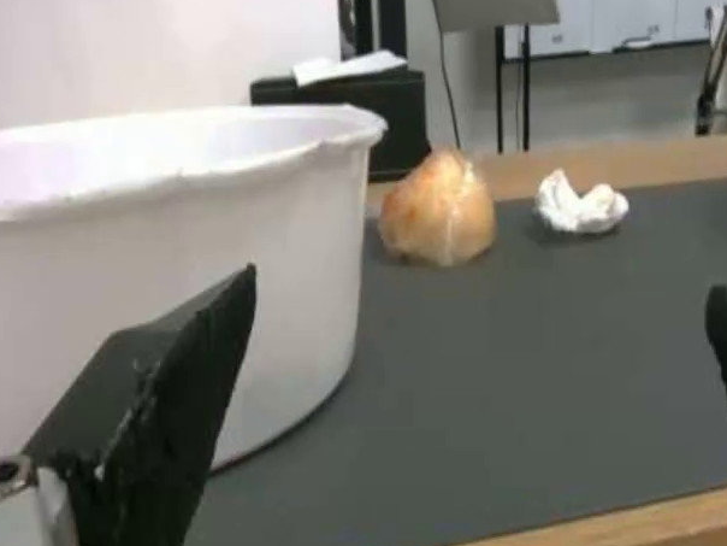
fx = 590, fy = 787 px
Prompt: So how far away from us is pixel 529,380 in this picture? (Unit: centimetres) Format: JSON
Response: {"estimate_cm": 29.1}

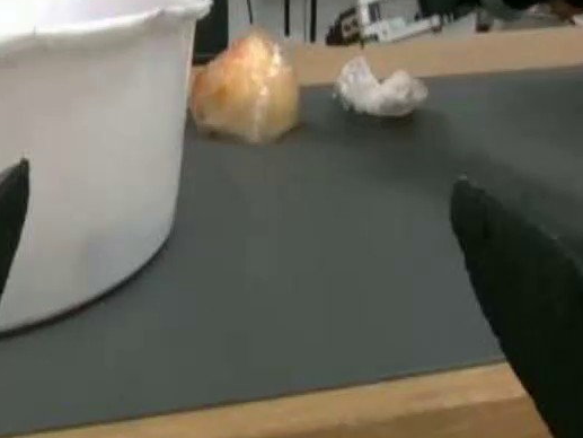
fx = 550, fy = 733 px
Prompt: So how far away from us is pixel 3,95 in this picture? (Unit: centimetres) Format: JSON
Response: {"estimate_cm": 17.5}

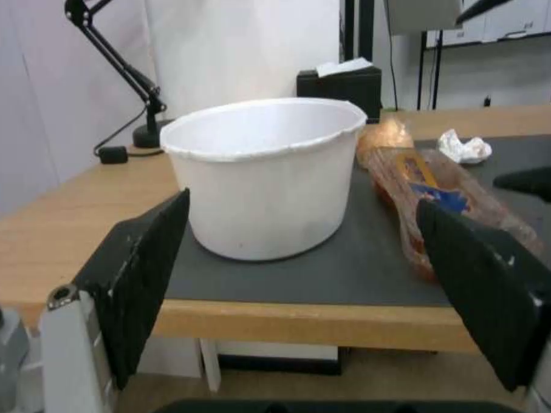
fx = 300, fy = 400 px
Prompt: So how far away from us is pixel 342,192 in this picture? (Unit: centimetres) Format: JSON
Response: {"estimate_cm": 31.7}

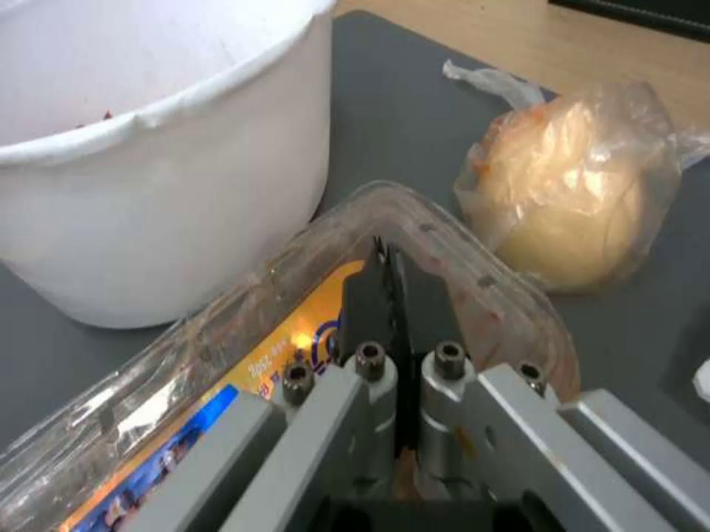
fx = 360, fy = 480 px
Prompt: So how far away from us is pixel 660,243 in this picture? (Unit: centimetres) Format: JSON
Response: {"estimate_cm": 19.0}

